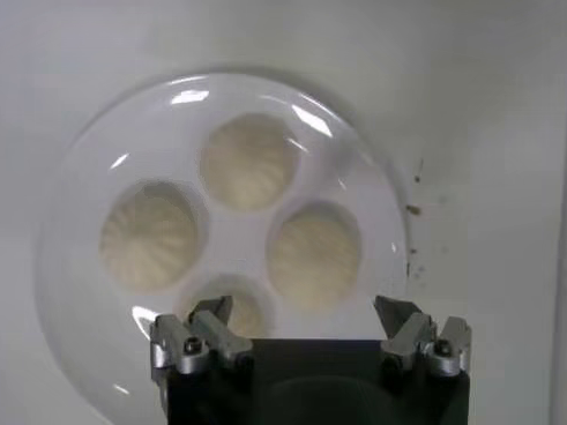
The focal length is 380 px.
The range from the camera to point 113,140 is 0.322 meters.
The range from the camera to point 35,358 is 0.322 meters.
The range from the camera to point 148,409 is 0.310 meters.
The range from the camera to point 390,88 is 0.353 meters.
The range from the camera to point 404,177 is 0.347 meters.
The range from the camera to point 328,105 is 0.347 meters.
